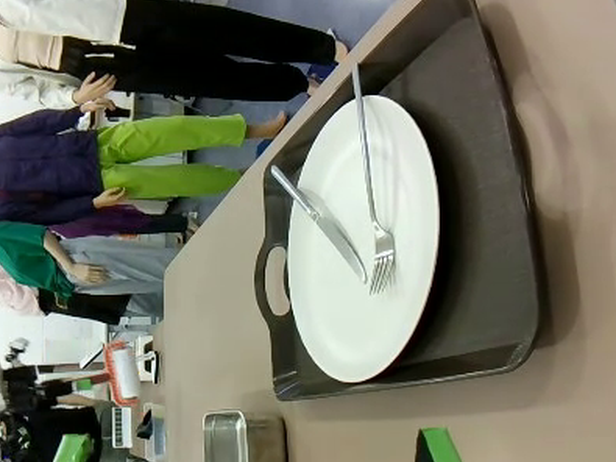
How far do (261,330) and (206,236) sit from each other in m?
0.322

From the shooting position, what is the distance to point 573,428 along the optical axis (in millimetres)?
304

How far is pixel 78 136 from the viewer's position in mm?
2387

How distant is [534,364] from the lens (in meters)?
0.342

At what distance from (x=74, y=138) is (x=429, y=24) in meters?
2.255

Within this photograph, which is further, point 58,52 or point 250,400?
point 58,52

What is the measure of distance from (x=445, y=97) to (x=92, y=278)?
7.235ft

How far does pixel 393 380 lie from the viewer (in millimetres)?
446

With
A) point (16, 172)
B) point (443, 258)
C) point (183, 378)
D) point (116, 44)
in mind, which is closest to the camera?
point (443, 258)

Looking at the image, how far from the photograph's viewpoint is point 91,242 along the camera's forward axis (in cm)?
246.7

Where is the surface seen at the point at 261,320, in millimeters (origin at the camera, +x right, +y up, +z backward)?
(-63, -121, -755)

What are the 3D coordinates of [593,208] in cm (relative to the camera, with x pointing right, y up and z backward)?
(17.2, 1.7, -31.3)

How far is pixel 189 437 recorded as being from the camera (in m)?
1.042

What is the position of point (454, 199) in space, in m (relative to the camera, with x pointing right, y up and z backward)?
(0.111, 0.026, -0.422)

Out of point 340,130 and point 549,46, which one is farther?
point 340,130

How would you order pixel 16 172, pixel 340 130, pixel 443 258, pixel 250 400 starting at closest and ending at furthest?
1. pixel 443 258
2. pixel 340 130
3. pixel 250 400
4. pixel 16 172

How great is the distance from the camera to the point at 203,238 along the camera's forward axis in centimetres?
105.2

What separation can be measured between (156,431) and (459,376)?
186.5 cm

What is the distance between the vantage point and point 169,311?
4.136 ft

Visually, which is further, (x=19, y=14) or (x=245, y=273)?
(x=19, y=14)

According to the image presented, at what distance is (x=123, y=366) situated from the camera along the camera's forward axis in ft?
3.552

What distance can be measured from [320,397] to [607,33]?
0.421 metres

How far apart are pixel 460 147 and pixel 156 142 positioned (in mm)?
2257
